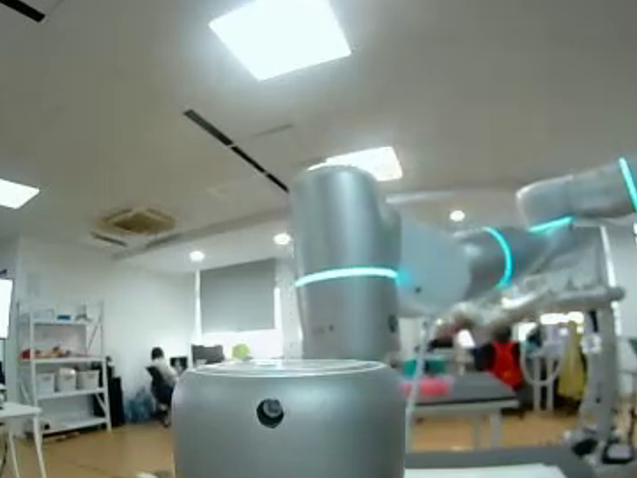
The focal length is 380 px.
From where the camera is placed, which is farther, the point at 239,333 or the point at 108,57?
the point at 239,333

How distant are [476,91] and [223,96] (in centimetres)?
172.2

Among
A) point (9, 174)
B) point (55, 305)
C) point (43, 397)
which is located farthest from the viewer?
point (55, 305)

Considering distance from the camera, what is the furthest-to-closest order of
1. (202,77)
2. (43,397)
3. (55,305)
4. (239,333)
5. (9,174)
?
(239,333)
(55,305)
(43,397)
(9,174)
(202,77)

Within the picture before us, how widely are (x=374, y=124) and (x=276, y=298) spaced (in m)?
3.184

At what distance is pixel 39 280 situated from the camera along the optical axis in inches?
154.21

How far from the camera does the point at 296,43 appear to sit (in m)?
1.869

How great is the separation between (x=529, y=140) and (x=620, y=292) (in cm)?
180.0

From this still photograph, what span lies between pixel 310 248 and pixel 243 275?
17.444 feet

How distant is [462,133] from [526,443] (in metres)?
2.692

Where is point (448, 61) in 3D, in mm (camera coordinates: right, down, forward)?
(812, -1170, 2104)

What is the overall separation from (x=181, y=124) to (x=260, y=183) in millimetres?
1243

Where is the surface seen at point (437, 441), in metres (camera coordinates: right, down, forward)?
(1.076, 1.708, 2.799)

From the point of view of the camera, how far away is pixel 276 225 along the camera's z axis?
456.8 centimetres

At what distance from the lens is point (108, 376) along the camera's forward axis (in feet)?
14.211

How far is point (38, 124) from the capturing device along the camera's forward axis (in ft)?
6.852

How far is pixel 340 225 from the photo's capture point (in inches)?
13.38

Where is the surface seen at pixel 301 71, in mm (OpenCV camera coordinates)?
(-92, -1075, 2220)

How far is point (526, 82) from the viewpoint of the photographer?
2.191 m

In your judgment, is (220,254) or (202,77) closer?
(202,77)

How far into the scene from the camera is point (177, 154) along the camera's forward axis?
295.7 centimetres

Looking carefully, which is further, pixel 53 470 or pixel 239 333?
pixel 239 333

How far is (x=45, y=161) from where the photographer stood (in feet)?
8.346
